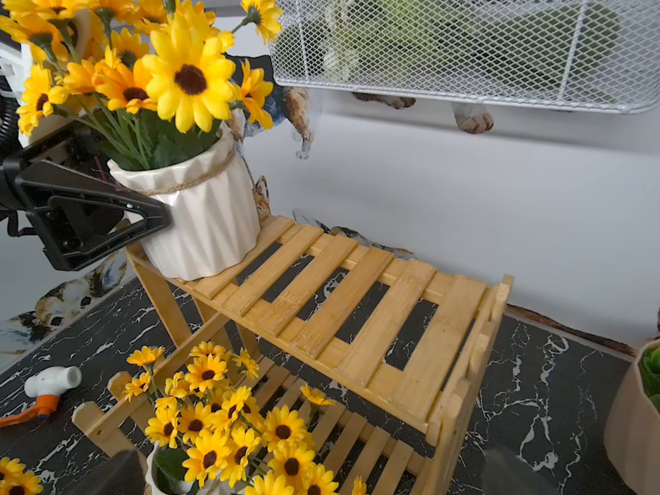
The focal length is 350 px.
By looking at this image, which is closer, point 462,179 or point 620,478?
point 620,478

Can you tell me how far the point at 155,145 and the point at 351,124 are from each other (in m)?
0.423

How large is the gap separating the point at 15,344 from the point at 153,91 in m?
0.725

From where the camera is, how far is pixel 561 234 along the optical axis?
495 mm

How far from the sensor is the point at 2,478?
0.928ft

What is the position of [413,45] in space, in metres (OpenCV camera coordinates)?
(0.081, -0.184, 0.360)

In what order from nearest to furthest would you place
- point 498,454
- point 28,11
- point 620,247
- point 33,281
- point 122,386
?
point 498,454 → point 28,11 → point 122,386 → point 620,247 → point 33,281

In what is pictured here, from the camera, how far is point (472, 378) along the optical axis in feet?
0.595

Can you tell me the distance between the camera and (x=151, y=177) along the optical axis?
0.727ft

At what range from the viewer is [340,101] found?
584mm

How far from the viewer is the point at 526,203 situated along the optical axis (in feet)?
1.646

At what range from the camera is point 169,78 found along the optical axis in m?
0.167

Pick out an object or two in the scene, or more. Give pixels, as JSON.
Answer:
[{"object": "wooden shelves", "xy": [369, 318]}]

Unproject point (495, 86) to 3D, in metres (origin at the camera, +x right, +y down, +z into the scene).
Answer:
(0.152, -0.138, 0.341)

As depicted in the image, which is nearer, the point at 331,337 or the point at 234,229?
the point at 331,337

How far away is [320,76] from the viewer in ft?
1.425

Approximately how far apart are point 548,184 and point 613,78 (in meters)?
0.195

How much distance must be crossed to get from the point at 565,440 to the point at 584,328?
188 mm
